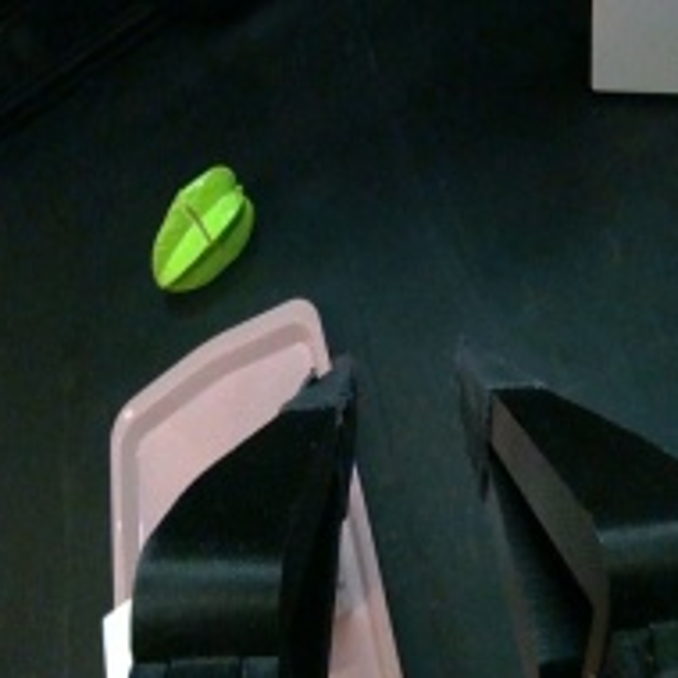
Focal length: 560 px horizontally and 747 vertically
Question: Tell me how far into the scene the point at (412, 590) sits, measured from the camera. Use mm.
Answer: 266mm.

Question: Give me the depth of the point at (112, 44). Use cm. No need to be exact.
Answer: 54cm.

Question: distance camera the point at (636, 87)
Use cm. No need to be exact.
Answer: 30cm.

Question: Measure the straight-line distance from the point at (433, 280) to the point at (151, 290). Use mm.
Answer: 205mm.

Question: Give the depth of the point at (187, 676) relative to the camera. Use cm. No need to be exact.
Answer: 7cm.

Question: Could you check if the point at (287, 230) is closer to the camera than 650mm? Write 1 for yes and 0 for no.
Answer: 1

